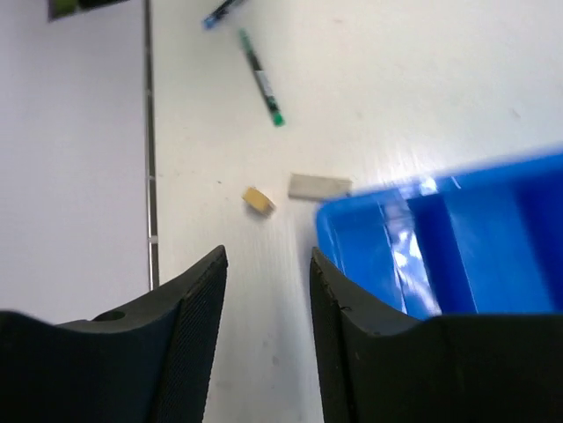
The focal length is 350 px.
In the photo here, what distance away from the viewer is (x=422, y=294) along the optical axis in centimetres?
28.5

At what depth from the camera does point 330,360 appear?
91 millimetres

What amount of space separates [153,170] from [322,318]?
29.5cm

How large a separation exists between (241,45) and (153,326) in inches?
13.83

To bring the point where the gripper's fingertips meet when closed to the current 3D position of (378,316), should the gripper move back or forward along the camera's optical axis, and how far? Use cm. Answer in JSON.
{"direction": "back", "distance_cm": 7.2}

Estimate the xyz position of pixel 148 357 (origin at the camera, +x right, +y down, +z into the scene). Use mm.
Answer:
(-25, 26, 64)

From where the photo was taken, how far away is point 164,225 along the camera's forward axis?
0.339 metres

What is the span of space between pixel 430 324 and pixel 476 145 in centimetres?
31.1

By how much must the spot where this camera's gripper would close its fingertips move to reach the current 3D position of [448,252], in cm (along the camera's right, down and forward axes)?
(13.0, 1.0, 10.5)

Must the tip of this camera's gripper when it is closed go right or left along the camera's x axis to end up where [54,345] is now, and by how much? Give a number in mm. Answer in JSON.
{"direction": "left", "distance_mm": 22}

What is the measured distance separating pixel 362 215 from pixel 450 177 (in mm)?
62

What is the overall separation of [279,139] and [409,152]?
121 millimetres

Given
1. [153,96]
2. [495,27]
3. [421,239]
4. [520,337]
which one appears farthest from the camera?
[153,96]

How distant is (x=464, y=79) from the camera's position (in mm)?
310

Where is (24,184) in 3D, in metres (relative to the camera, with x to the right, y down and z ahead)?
(-0.284, -0.035, 0.375)

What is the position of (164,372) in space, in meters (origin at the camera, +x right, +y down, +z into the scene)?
(-0.025, 0.033, 0.073)

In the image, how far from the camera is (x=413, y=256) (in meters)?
0.291

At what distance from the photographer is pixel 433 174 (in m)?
0.302

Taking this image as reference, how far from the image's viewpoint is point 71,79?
387mm

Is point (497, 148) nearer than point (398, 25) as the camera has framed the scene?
Yes

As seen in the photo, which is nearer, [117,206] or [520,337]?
[520,337]

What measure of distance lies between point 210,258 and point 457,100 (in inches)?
11.19

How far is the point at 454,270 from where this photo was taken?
0.818 ft

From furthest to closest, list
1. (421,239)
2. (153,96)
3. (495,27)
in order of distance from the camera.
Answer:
(153,96), (495,27), (421,239)

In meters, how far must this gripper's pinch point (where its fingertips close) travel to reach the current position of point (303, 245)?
0.164

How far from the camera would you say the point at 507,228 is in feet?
0.923

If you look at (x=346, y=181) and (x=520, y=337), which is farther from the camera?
(x=346, y=181)
